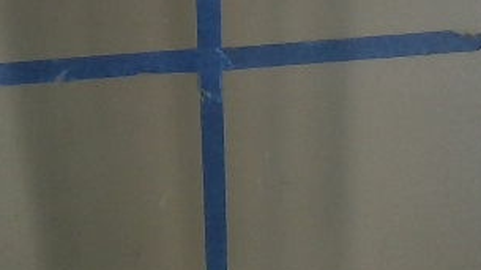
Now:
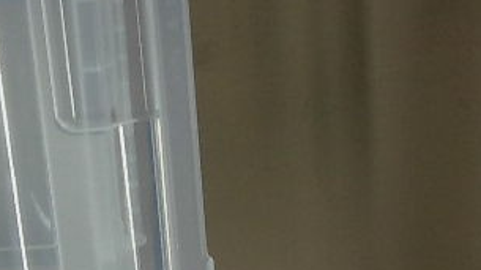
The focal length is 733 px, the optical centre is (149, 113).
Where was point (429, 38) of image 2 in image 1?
[72, 175]
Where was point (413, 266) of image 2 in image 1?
out of view
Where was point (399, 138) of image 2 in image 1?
out of view
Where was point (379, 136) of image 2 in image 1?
out of view
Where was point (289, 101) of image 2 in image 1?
out of view
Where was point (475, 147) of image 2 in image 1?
out of view
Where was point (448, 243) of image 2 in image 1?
out of view
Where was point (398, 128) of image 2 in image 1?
out of view
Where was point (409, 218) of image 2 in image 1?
out of view
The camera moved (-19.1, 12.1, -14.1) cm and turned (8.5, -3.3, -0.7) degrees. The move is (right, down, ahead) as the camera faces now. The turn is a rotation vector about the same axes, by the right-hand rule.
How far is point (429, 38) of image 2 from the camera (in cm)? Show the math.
Same point in image 1: (72, 175)
Lens distortion: small
Corrected for the turn = (72, 175) rotated by (-8.5, 3.3, 0.7) degrees = (112, 286)
Shift in x = 112 − 429 = -317 px
Pixels from centre = 112 − 149 = -37 px
Depth = (focal length × move right − pixels from centre × move ahead) / shift = (733 × (-19.1) − (-37) × (-14.1)) / (-317) = (-14000.3 − 521.7) / (-317) = -14522 / (-317) = 45.8 cm
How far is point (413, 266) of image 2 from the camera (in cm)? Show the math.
Same point in image 1: out of view, so can't triangulate
Depth by eye ≈ 49.1 cm
